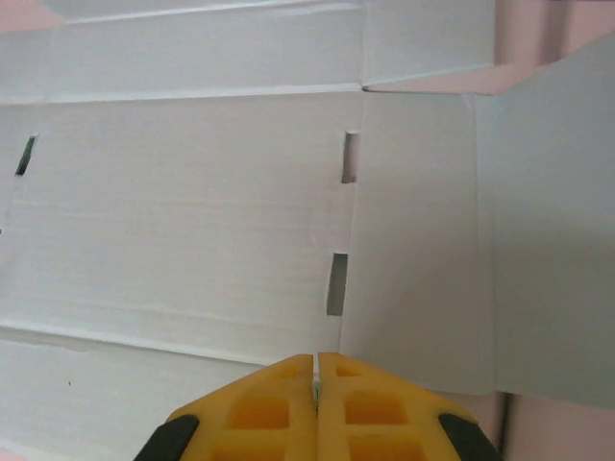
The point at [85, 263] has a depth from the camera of 152 millimeters.
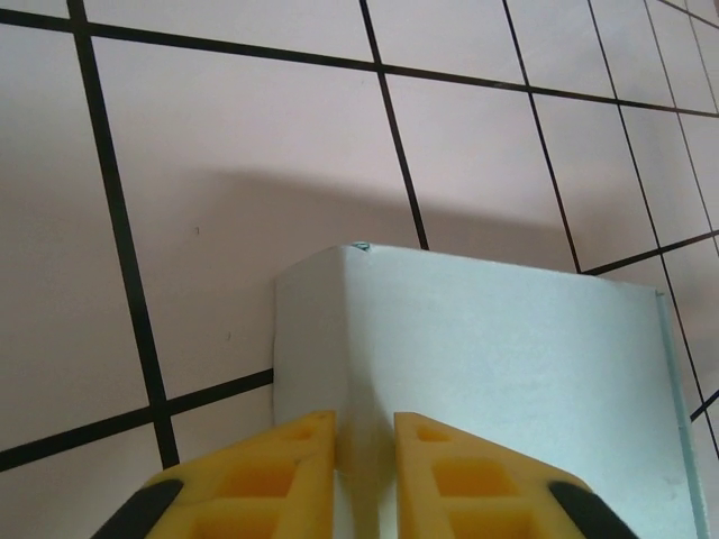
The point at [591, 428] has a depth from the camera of 135 millimeters.
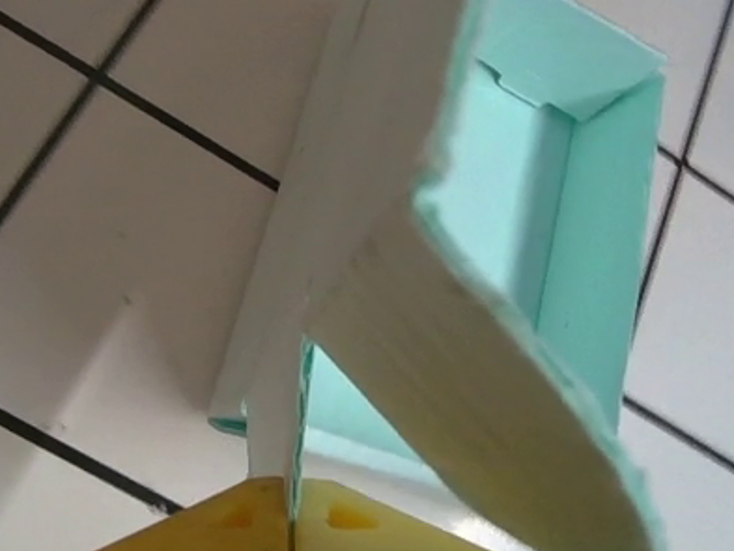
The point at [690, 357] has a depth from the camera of 283 millimeters.
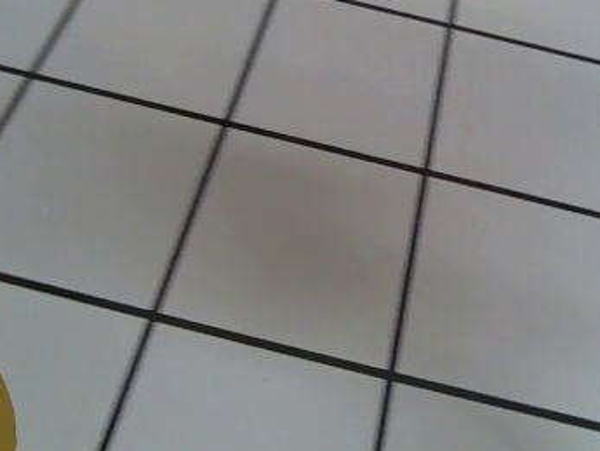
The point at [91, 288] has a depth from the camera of 293 millimeters.
